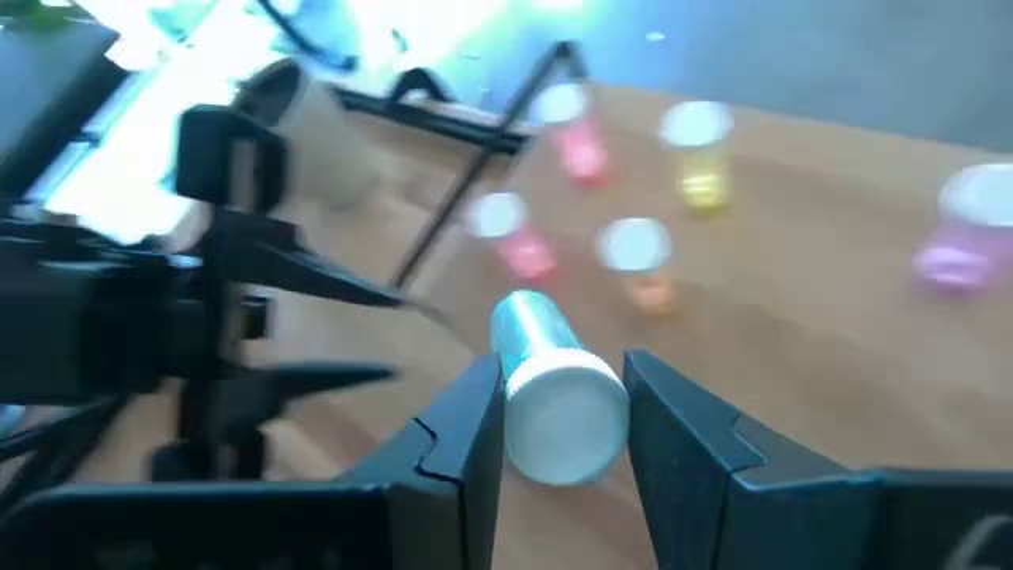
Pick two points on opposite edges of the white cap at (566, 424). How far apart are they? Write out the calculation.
Real size ≈ 2.6 cm
Edge pixels: (566, 349), (566, 483)
Size in pixels = 483 - 349 = 134 px
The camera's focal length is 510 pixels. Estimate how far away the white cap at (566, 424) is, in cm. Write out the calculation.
Distance from the camera = focal length · real size / size in pixels = 510 · 2.6 / 134 = 9.9 cm
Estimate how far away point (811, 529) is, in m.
0.047
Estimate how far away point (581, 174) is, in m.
0.324
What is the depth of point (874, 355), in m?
0.225
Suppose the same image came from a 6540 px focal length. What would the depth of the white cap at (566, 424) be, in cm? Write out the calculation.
Distance from the camera = focal length · real size / size in pixels = 6540 · 2.6 / 134 = 126.9 cm
